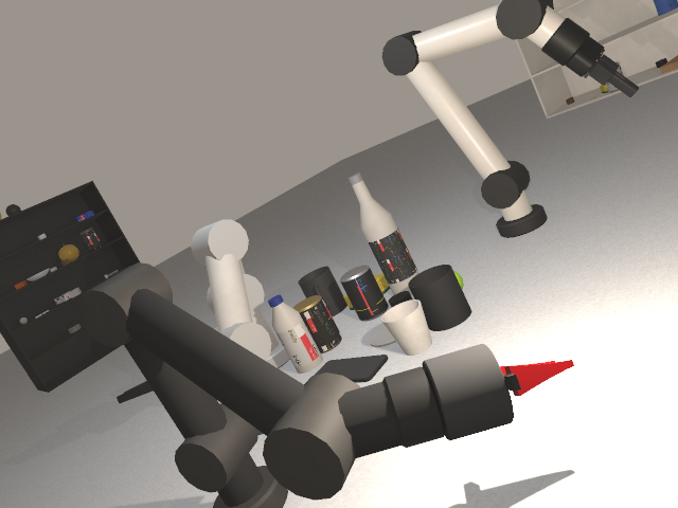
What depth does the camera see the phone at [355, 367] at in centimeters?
It's about 102.8 centimetres away.

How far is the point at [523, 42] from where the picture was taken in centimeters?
The depth is 263.1 centimetres.

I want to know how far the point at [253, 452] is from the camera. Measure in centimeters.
It's about 92.2 centimetres away.

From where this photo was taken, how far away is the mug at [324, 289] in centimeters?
I'd say 138.2 centimetres.

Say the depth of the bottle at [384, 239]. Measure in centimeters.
Roughly 124.7 centimetres.

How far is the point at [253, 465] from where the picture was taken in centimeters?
The camera is 74.7 centimetres from the point at [253, 465].

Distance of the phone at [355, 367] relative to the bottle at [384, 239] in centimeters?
33.5 centimetres

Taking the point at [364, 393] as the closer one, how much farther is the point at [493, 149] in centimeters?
By about 78.8 centimetres.

